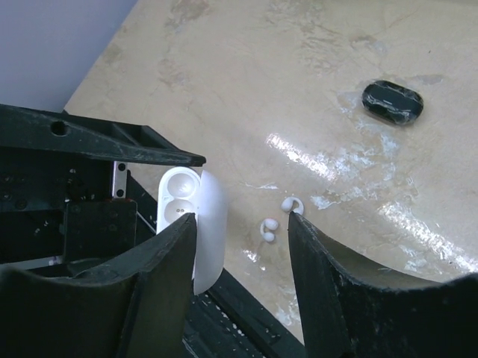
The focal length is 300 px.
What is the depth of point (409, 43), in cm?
35.3
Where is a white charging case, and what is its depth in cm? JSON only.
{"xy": [184, 192], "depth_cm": 16.2}
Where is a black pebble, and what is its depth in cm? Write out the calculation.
Pixel: (396, 104)
Endpoints: (364, 91), (420, 113)
Size in the image = √((420 − 364)² + (113 − 91)²) = 60 px
Physical size ≈ 6.5 cm
Distance from the camera = focal length × physical size / size in the image = 300 × 6.5 / 60 = 32.5 cm
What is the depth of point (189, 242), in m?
0.12
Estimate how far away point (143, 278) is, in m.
0.07
